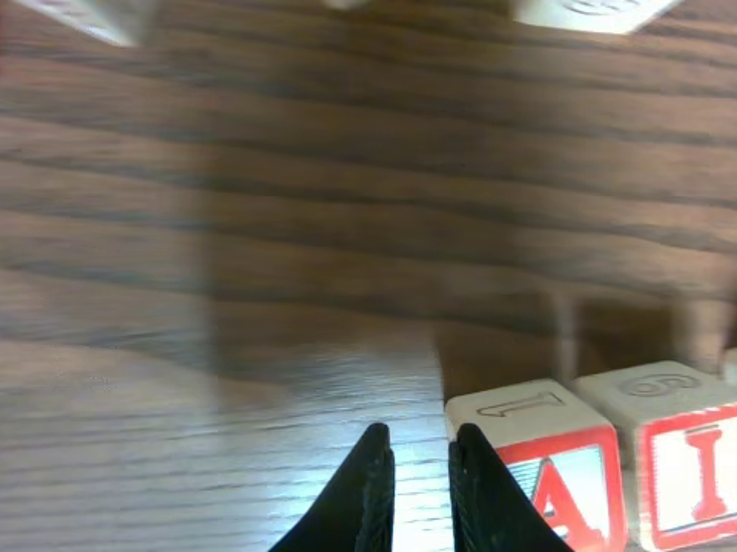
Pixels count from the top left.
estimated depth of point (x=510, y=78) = 5 inches
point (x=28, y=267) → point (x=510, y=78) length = 5 inches
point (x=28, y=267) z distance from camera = 4 inches
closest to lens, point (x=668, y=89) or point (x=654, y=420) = point (x=654, y=420)
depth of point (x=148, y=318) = 5 inches
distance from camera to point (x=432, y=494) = 5 inches
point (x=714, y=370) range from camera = 5 inches
